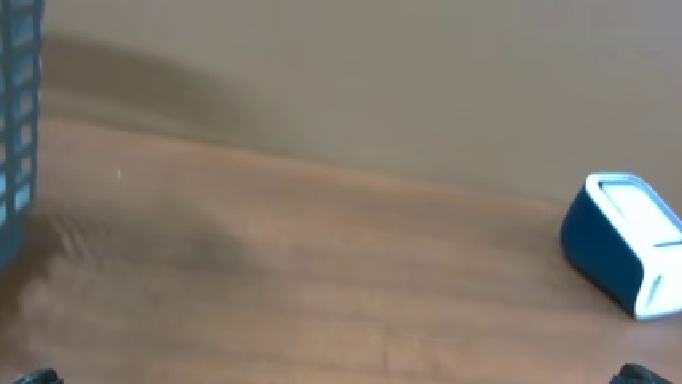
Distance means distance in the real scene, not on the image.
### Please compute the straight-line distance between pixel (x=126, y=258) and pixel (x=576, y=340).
365 millimeters

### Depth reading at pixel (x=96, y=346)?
It's 316 millimeters away.

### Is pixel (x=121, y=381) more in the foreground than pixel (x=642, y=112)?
Yes.

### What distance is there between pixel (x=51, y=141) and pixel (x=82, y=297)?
Roughly 267 millimeters.

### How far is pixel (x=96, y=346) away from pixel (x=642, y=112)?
Around 619 millimeters, point to point.

